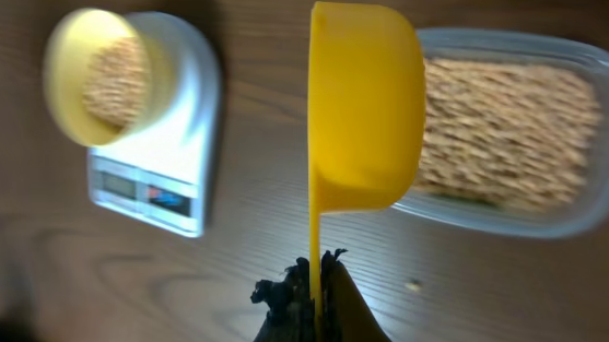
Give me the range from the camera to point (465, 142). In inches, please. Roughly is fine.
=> 10
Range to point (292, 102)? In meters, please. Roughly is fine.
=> 0.33
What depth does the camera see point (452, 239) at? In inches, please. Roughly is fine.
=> 12
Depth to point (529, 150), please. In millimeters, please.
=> 233
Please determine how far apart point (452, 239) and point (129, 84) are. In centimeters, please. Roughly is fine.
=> 32
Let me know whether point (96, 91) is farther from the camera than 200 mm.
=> Yep.
